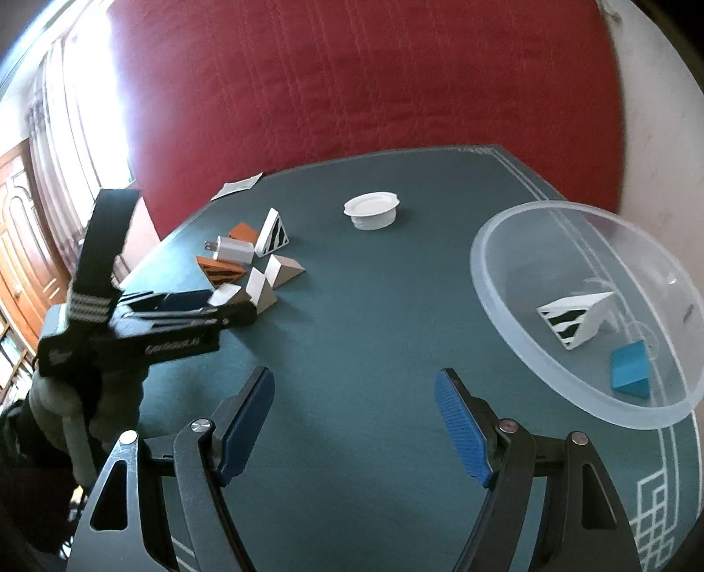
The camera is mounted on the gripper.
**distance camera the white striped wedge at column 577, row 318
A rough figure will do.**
approximately 123 mm

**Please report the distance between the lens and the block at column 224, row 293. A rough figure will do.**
approximately 234 mm

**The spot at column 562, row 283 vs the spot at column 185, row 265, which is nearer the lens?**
the spot at column 562, row 283

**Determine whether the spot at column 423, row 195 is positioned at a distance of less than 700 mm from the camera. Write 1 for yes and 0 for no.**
1

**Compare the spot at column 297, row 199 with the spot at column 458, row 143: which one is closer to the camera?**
the spot at column 297, row 199

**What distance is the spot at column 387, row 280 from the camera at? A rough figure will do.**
approximately 228 mm

